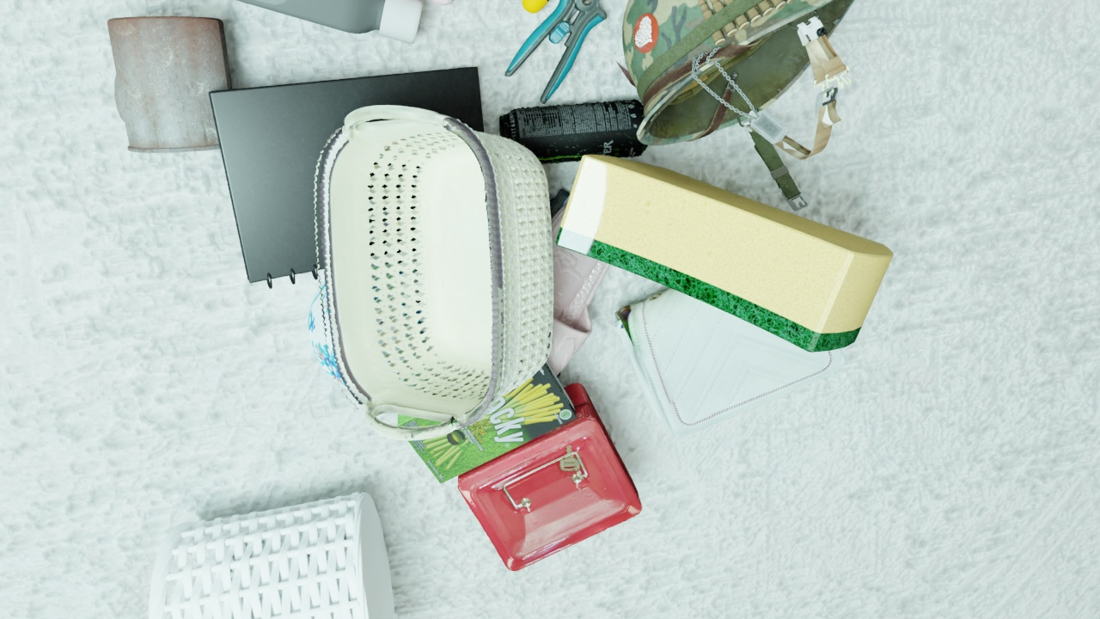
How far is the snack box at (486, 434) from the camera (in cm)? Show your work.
Opposite edges: (427, 466), (564, 388)
Physical size ≈ 14.9 cm
Size in pixels = √((564 − 427)² + (466 − 388)²) = 158 px
Focal length ≈ 790 px
Depth = focal length × physical size ÷ size in pixels = 790 × 14.9 ÷ 158 = 74.5 cm
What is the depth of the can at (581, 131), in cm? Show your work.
Opposite edges: (500, 133), (641, 122)
Physical size ≈ 13.2 cm
Size in pixels = √((641 − 500)² + (133 − 122)²) = 141 px
Depth = focal length × physical size ÷ size in pixels = 790 × 13.2 ÷ 141 = 74.0 cm
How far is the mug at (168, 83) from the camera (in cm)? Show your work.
Opposite edges: (169, 16), (168, 151)
Physical size ≈ 11.5 cm
Size in pixels = √((169 − 168)² + (151 − 16)²) = 135 px
Depth = focal length × physical size ÷ size in pixels = 790 × 11.5 ÷ 135 = 67.3 cm
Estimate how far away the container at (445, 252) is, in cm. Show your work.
Opposite edges: (422, 108), (422, 439)
Physical size ≈ 27.2 cm
Size in pixels = 439 − 108 = 331 px
Depth = focal length × physical size ÷ size in pixels = 790 × 27.2 ÷ 331 = 64.9 cm
